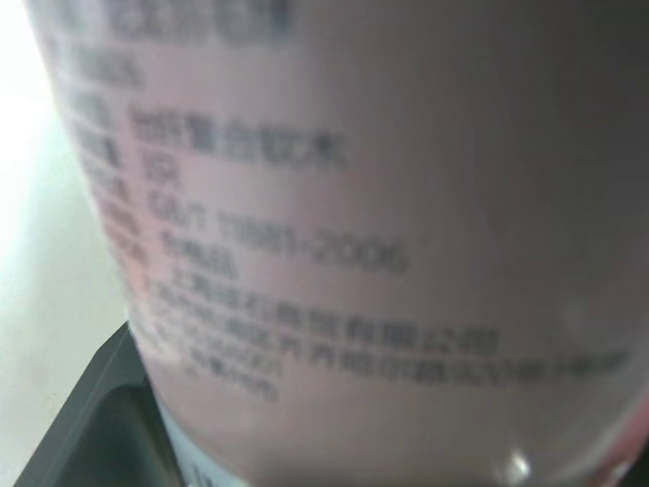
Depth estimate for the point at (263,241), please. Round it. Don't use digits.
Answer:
five centimetres
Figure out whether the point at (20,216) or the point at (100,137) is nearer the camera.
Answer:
the point at (100,137)
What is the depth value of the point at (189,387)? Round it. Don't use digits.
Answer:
six centimetres
